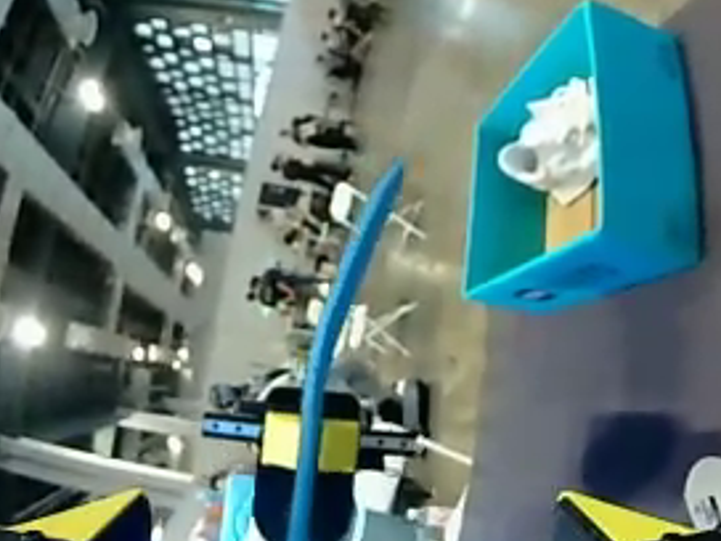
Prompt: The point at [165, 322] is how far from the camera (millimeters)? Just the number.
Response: 7683

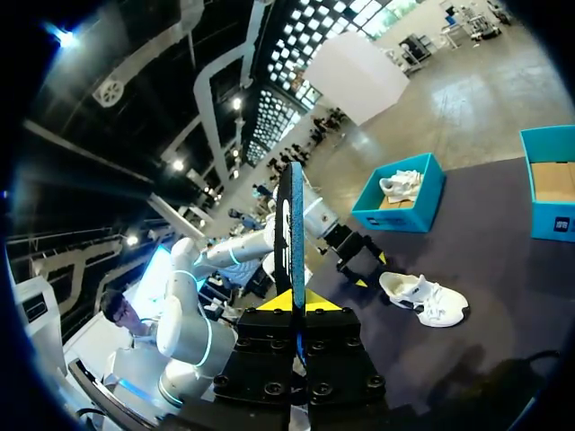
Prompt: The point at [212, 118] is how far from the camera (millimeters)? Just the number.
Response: 5666

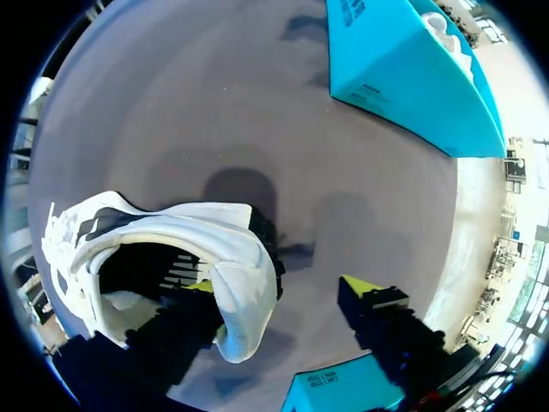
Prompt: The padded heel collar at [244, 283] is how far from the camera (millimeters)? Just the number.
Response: 73

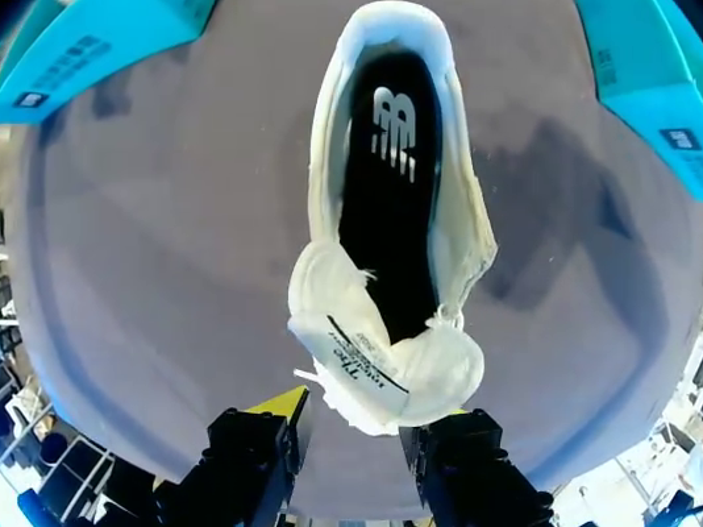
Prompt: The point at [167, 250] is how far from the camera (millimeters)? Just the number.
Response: 215

